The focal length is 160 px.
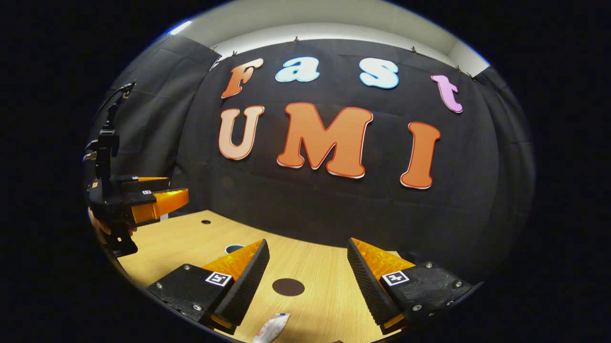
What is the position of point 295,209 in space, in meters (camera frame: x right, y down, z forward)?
(-0.052, 0.157, 0.623)

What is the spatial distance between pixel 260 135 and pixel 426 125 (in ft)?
2.296

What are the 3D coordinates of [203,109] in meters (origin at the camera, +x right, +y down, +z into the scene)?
(-0.624, -0.456, 0.671)

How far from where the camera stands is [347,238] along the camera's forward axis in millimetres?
584

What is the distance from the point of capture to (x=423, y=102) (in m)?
0.425

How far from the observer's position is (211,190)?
2.419 ft

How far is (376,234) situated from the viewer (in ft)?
1.800

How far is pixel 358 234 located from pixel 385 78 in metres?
0.774

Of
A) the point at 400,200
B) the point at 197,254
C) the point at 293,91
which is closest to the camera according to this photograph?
the point at 197,254

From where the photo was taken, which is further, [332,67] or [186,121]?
[186,121]

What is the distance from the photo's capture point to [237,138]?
2.173 feet

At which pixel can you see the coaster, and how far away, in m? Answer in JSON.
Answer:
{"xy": [288, 287], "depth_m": 0.319}

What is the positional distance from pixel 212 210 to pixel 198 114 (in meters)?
0.673

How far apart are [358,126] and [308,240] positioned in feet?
1.907

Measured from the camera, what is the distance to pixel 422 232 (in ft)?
1.586

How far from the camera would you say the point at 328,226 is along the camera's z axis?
59.7 cm

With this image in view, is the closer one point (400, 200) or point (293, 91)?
point (400, 200)

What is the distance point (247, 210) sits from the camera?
2.255ft
